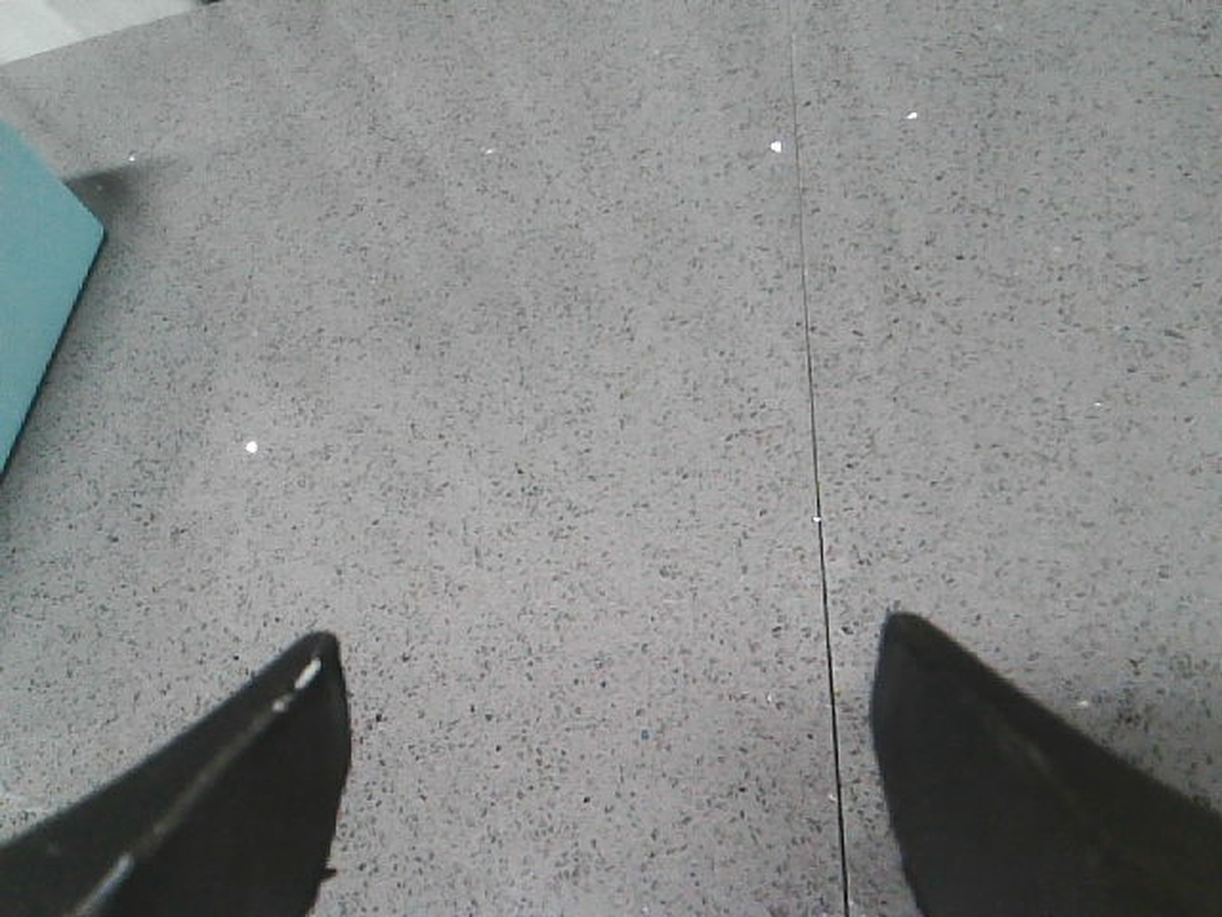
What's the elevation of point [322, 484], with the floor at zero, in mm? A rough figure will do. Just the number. 0
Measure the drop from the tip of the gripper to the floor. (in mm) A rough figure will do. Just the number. 202
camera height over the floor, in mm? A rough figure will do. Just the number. 314
